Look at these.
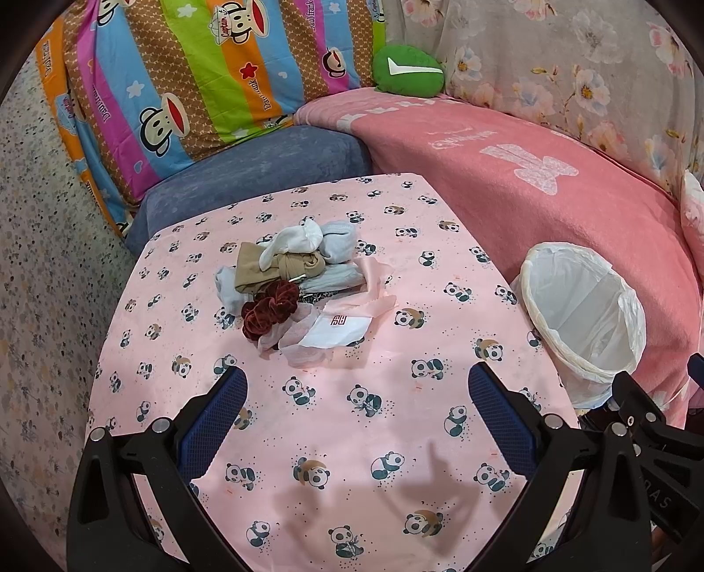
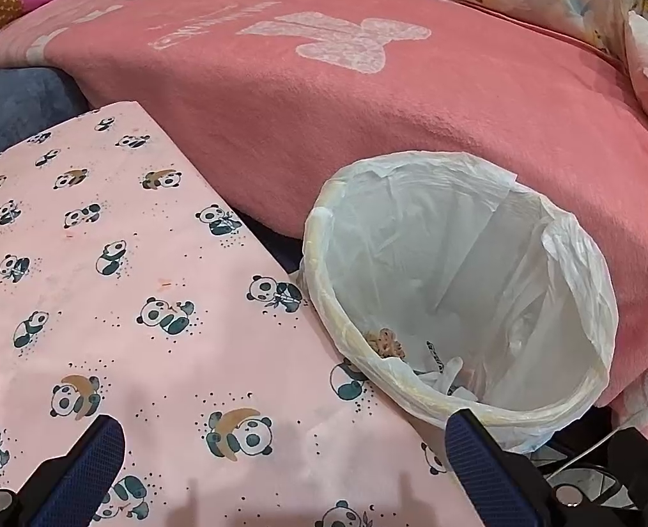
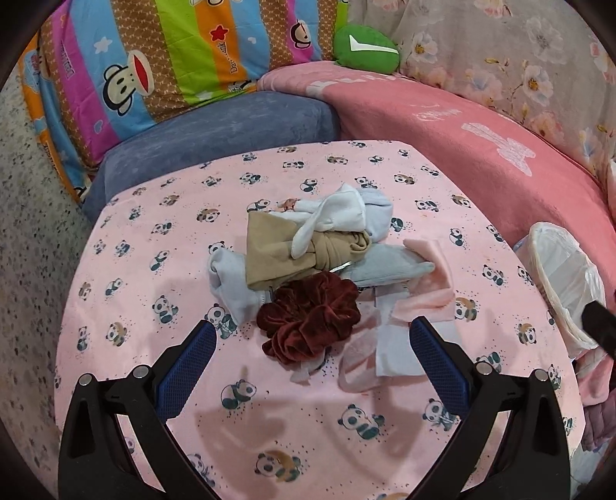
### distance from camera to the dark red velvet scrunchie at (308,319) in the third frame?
approx. 0.150 metres

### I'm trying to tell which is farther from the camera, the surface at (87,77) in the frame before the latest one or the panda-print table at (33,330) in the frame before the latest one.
the surface at (87,77) in the frame before the latest one

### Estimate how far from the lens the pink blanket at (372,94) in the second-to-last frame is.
approx. 0.375 metres

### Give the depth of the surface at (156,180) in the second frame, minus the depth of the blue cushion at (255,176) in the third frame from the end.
-0.344 metres

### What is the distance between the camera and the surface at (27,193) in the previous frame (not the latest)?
approx. 0.299 metres

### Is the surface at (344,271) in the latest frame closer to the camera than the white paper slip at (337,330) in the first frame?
yes

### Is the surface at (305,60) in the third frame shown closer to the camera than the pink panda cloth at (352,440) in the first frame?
no

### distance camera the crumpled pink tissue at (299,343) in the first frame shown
approx. 0.261 metres

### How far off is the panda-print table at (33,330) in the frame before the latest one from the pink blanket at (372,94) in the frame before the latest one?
approx. 0.365 metres

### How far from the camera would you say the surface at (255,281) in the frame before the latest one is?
approx. 0.250 metres

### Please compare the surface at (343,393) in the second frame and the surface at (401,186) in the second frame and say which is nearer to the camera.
the surface at (343,393) in the second frame

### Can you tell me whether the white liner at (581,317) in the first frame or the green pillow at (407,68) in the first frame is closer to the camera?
the white liner

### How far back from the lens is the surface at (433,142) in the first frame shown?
approx. 0.580 metres

